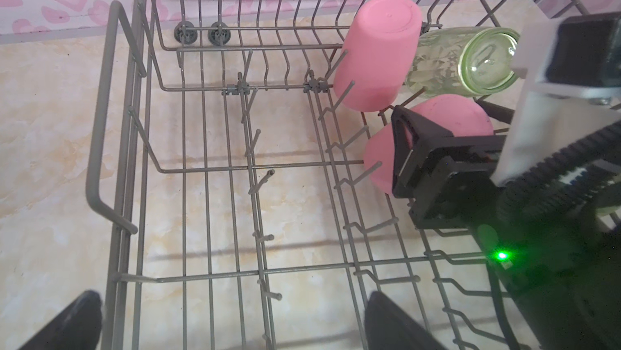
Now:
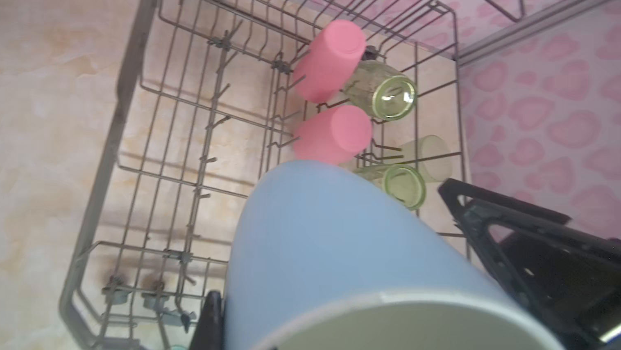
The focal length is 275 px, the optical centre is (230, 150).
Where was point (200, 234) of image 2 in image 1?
[285, 339]
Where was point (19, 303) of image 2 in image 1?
out of view
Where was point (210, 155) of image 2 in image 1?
[265, 228]
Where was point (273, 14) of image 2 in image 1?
[285, 36]
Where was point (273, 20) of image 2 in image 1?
[288, 41]
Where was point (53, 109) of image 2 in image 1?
[74, 232]
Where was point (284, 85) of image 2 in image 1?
[328, 105]
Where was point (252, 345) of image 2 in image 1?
moved
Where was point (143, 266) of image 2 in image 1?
out of view
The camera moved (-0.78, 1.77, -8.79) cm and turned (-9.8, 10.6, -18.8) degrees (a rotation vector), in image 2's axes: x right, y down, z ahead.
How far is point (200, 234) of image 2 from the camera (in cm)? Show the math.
Same point in image 1: (285, 339)
Lens distortion: small, but non-square pixels can throw off triangulation
Estimated depth ~ 40.4 cm
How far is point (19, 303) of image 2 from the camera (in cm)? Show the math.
Same point in image 1: out of view, so can't triangulate
Estimated depth ~ 32.0 cm
